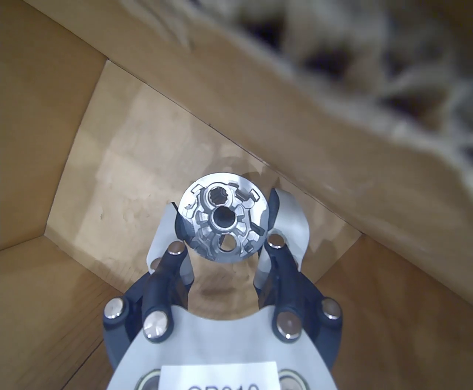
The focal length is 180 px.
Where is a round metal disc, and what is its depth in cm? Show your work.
Position in the image: (222, 207)
Edges: (214, 173), (236, 261)
Span in the image = sqrt((236 - 214)^2 + (261 - 173)^2) = 91 px
Physical span: about 5.6 cm
Depth = focal length * physical span / span in the image = 180 * 5.6 / 91 = 11.1 cm
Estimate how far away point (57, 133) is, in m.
0.148
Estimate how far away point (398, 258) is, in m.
0.130
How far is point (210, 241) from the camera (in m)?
0.110
